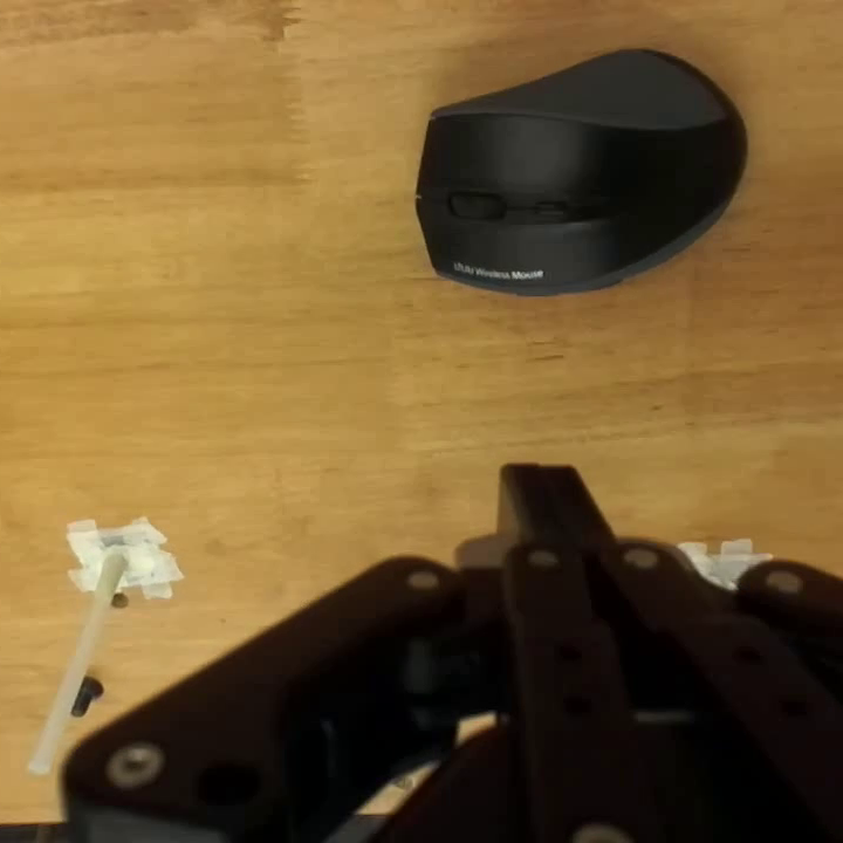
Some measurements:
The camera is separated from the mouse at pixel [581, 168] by 0.254 m.
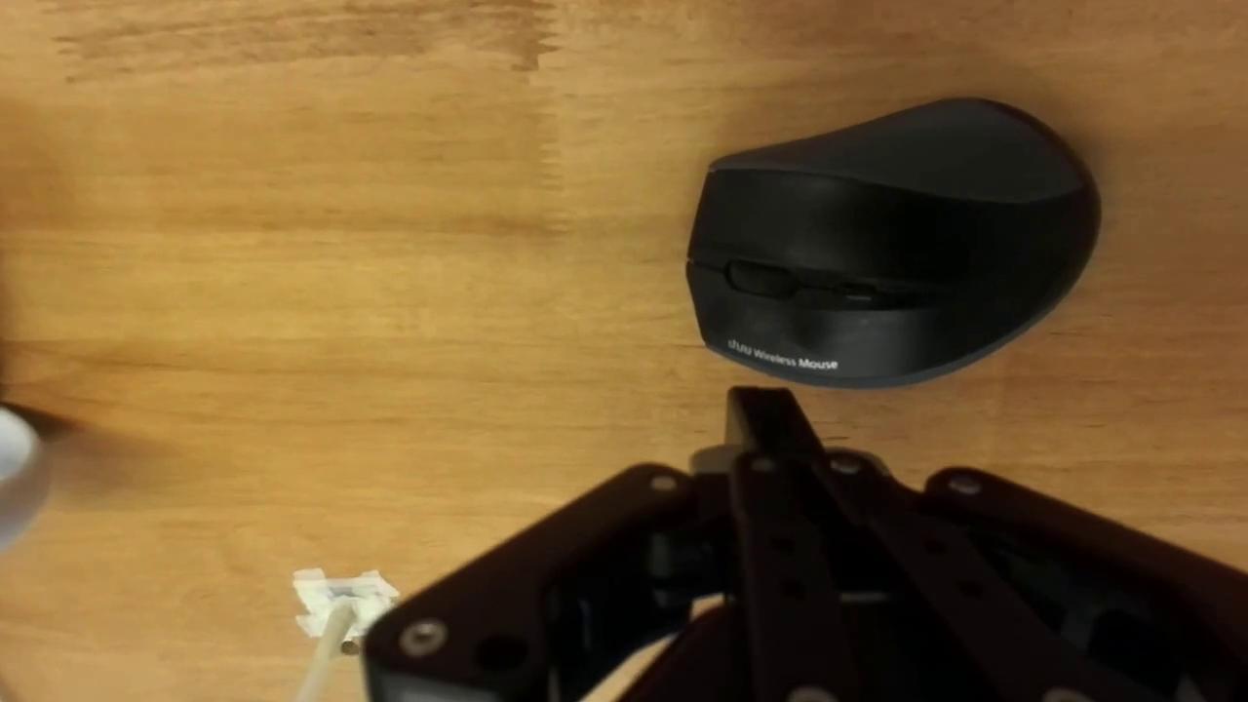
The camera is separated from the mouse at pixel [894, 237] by 0.167 m.
